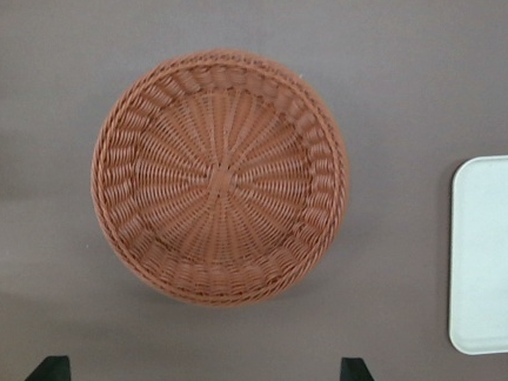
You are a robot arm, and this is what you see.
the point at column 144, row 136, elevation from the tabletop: 1.5cm
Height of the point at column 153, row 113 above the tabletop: 2.1cm
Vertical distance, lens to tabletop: 57.3cm
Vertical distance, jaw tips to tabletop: 42.2cm
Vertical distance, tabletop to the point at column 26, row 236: 0.0cm
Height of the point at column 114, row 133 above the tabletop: 4.9cm
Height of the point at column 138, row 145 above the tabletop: 1.7cm
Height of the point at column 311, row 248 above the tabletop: 5.1cm
